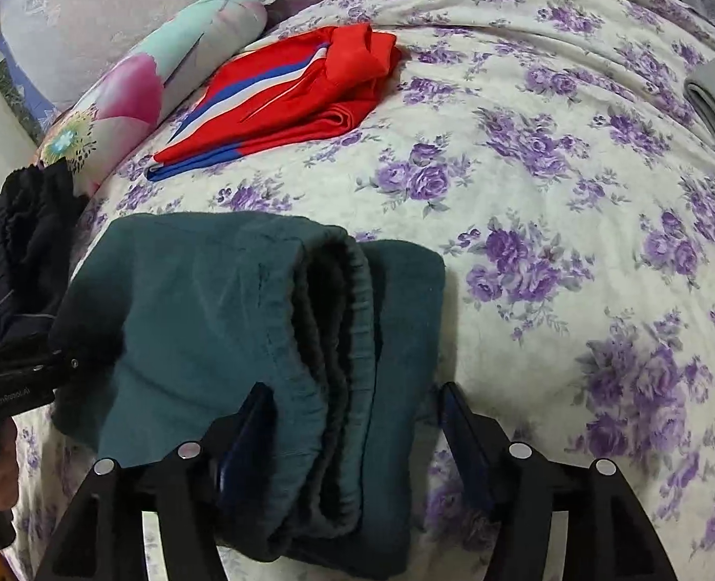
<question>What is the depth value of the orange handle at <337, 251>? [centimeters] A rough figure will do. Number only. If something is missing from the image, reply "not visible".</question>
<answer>not visible</answer>
<question>Point to the floral bedsheet, then give the depth in centimeters. If something is missing from the image, reply "not visible".</question>
<answer><534, 175>, 15 cm</answer>
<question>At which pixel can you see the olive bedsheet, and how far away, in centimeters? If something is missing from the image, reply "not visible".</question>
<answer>not visible</answer>
<question>Where in the image do you see the teal pants, and how far from the camera (in centimeters)? If something is missing from the image, reply "not visible".</question>
<answer><233, 318>, 10 cm</answer>
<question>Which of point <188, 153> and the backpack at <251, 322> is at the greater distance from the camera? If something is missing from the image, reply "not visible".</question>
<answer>not visible</answer>
<question>Give me the range from the camera to point <288, 276>. [centimeters] A rough figure will do. Number only.</question>
<answer>9</answer>
<question>closer to camera: point <585, 233> or point <229, 424>?</question>
<answer>point <229, 424></answer>
